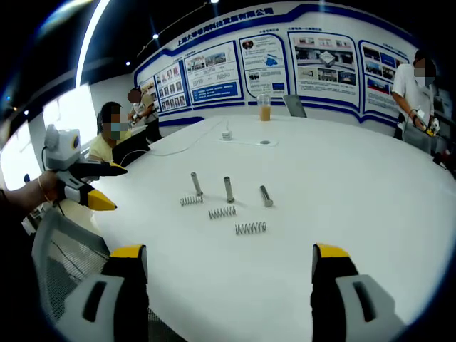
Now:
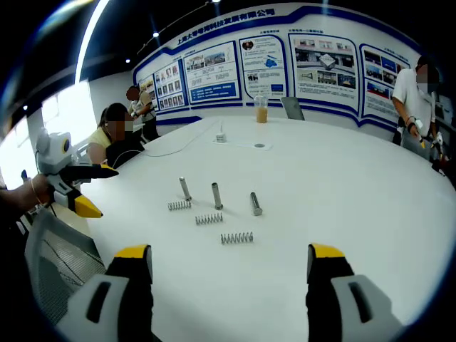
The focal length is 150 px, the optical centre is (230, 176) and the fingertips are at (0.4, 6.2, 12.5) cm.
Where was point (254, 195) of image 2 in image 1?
[263, 188]
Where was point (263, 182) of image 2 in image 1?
[272, 176]
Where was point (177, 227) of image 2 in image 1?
[189, 221]
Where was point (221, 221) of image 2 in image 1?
[233, 213]
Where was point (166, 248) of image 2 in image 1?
[178, 242]
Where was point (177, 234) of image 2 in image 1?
[190, 227]
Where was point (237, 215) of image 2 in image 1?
[249, 207]
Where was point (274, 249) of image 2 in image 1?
[286, 237]
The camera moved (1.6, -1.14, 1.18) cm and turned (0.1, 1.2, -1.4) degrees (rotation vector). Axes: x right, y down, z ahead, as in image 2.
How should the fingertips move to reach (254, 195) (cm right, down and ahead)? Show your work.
Match in image 1: (263, 188)
Lens distortion: small
Without the rotation = (263, 188) rotated by (-0.1, -1.2, 1.4) degrees = (259, 189)
Disparity in y = 189 - 195 = -6 px, too small to triangulate
Estimated depth ≈ 30.7 cm
Right of the camera = (x - centre x) · depth / focal length = (254 - 230) · 30.7 / 150 = 4.9 cm
Down from the camera = (y - centre y) · depth / focal length = (195 - 176) · 30.7 / 150 = 3.9 cm
Offset = (right, down, depth) - fingertips = (4.9, 3.9, 30.7) - (0.4, 6.2, 12.5) = (4.5, -2.3, 18.2) cm
Between the fingers? no
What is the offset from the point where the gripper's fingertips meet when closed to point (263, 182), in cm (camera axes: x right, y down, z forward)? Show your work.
Match in image 1: (272, 176)
Lens distortion: small
Without the rotation = (272, 176) rotated by (-0.1, -1.2, 1.4) degrees = (269, 177)
Disparity in x = 269 - 263 = 6 px, too small to triangulate
Estimated depth ≈ 36.1 cm
Right of the camera ≈ 8.1 cm
Down from the camera ≈ 1.4 cm
Offset = (right, down, depth) - fingertips = (8.1, 1.4, 36.1) - (0.4, 6.2, 12.5) = (7.7, -4.8, 23.6) cm
Between the fingers? no
